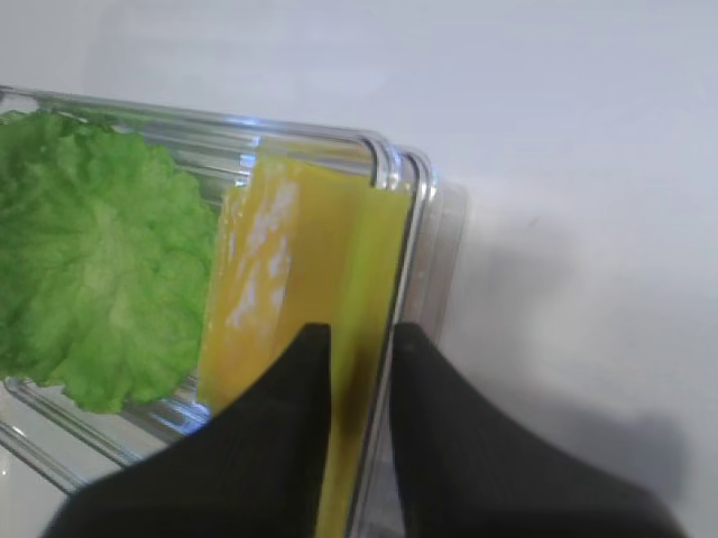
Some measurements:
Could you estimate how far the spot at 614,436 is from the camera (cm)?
16.7 cm.
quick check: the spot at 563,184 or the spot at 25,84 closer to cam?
The spot at 563,184.
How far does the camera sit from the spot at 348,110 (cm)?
21.7 cm.
